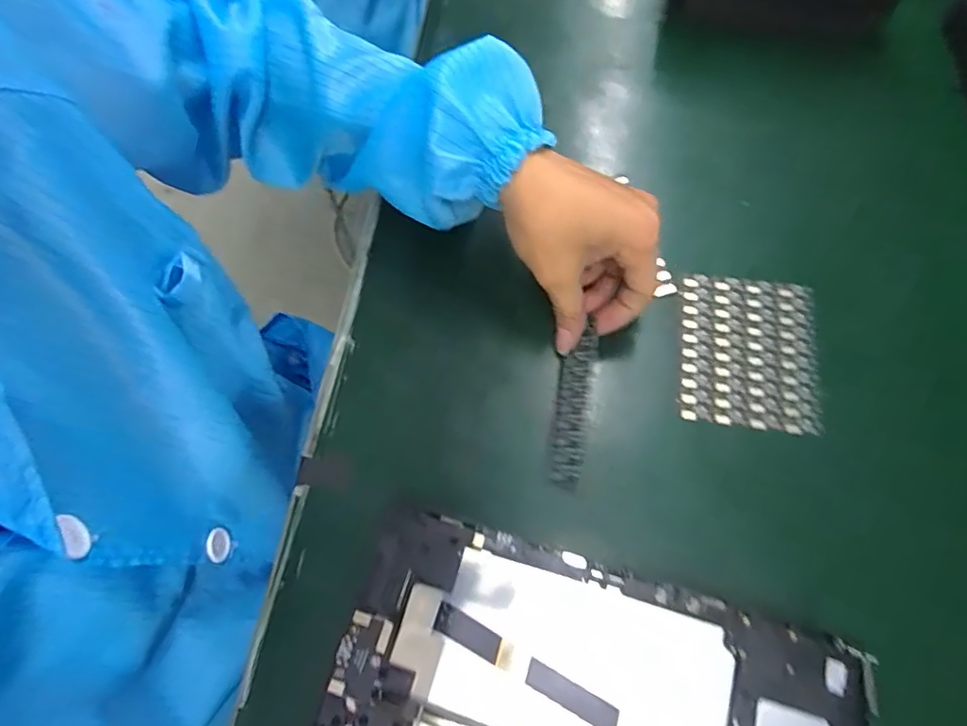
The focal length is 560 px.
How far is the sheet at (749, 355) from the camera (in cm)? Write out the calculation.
Edges: (749, 279), (749, 427)
Real span ~ 9.1 cm
Span in pixels = 427 - 279 = 148 px
Distance = focal length * real span / span in pixels = 560 * 9.1 / 148 = 34.4 cm
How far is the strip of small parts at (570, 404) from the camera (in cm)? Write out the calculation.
Edges: (589, 320), (565, 489)
Real span ~ 10.1 cm
Span in pixels = sqrt((589 - 565)**2 + (489 - 320)**2) = 171 px
Distance = focal length * real span / span in pixels = 560 * 10.1 / 171 = 33.1 cm
